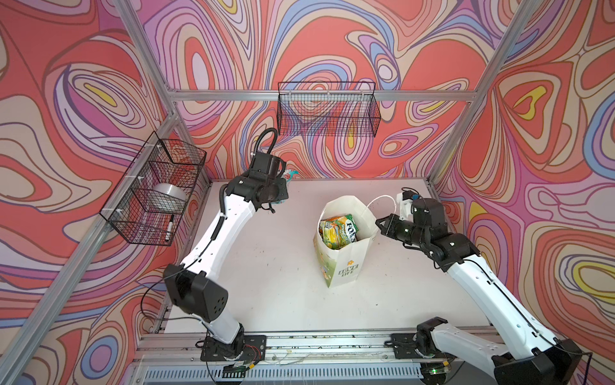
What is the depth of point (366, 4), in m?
0.750
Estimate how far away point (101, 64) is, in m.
0.645
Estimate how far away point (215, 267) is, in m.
0.454
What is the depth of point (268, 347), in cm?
75.8
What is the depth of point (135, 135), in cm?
76.0
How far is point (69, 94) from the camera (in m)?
0.550
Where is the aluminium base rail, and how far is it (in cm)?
(160, 355), 73.5 cm
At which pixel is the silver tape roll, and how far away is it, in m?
(171, 191), 0.746 m
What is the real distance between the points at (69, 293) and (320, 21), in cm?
100.2
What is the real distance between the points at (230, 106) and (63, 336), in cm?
86.0
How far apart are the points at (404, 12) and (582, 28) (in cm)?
45.2
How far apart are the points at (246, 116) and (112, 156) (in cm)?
50.4
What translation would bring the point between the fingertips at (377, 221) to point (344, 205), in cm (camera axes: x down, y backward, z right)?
-5.1, -6.3, -9.8
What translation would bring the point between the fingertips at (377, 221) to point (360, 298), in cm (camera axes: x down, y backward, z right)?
28.9, -8.9, -3.5
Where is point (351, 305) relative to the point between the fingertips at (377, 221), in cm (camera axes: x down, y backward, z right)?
30.8, -7.5, -7.0
